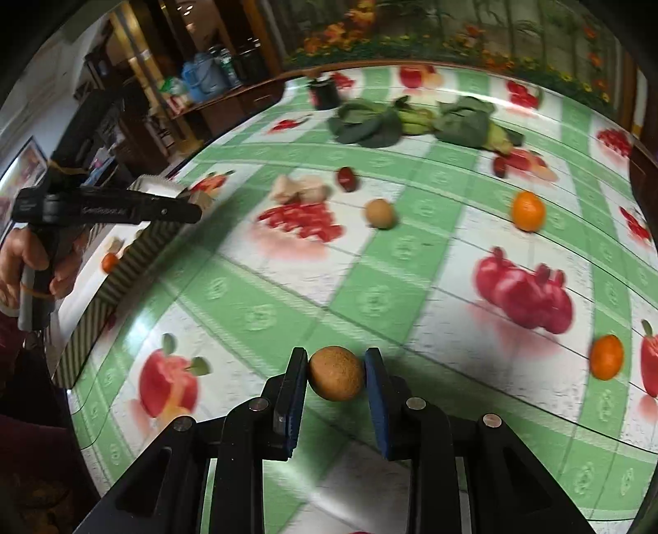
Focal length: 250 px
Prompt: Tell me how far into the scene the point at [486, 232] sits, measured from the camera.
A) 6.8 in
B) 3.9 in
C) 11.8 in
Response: A

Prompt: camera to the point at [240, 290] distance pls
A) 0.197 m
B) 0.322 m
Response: A

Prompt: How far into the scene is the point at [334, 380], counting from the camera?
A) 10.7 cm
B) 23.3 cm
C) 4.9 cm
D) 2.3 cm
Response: A

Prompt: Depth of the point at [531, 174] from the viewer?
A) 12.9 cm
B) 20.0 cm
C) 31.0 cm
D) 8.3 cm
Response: B

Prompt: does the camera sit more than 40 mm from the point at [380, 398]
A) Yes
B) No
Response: A

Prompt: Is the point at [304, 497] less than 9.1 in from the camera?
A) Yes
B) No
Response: A

